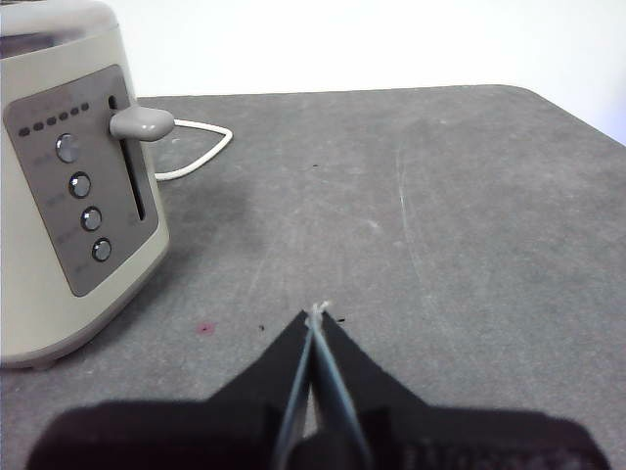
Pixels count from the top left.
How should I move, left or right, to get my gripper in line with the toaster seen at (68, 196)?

left

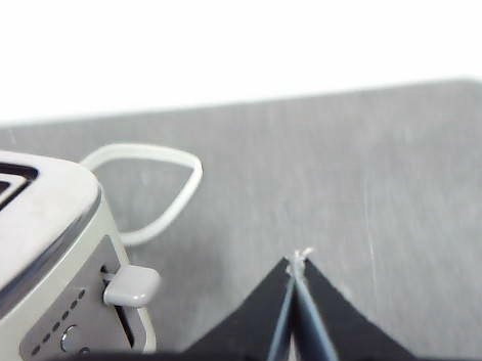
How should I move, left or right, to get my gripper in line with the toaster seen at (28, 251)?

left

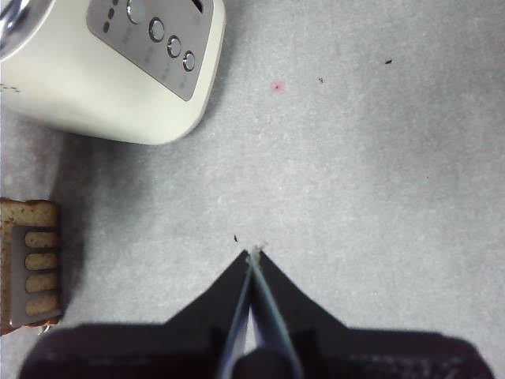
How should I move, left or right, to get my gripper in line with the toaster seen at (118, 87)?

left

